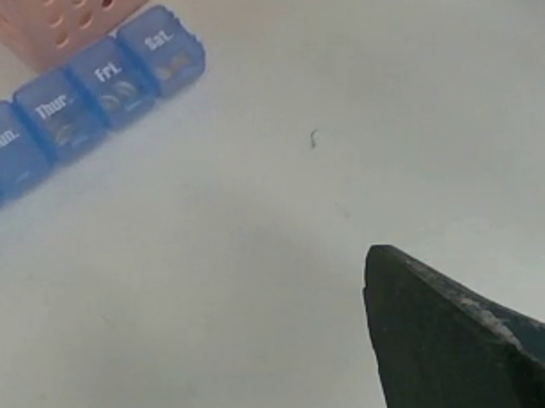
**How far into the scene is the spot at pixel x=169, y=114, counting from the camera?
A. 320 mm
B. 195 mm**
A

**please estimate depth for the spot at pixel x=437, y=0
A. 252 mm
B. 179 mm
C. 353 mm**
C

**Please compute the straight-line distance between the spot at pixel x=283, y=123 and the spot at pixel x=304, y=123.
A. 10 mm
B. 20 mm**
A

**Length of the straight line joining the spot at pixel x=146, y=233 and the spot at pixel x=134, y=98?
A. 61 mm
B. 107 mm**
A

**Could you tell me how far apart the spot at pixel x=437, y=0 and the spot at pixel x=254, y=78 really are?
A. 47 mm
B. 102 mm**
B

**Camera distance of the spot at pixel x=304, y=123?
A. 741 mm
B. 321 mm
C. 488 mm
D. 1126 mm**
B

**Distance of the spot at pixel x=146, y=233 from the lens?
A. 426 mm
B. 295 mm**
B

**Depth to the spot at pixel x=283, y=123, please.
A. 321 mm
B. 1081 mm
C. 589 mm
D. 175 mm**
A

